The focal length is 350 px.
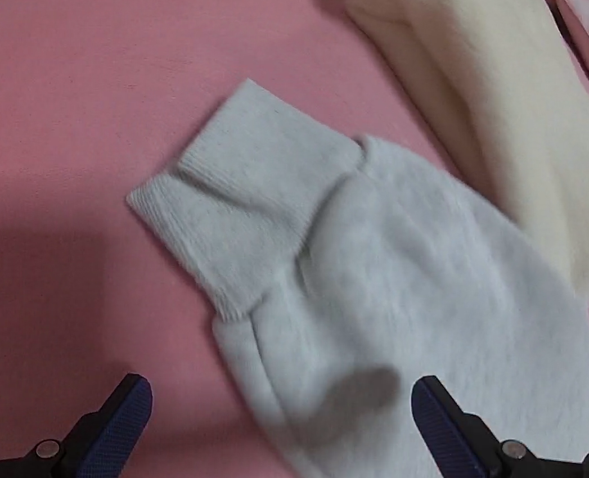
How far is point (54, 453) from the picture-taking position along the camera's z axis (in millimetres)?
55

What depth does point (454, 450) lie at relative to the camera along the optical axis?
0.072m

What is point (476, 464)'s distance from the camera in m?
0.060

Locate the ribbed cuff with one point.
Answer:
(235, 201)

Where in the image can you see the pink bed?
(10, 117)

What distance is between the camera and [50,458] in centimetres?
5.3

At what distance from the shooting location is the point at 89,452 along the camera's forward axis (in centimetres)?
5.9

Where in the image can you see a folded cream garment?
(507, 107)

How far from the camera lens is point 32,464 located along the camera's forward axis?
1.91 inches

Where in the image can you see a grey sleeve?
(377,303)

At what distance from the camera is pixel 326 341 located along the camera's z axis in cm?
12.4

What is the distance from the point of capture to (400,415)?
0.388 feet
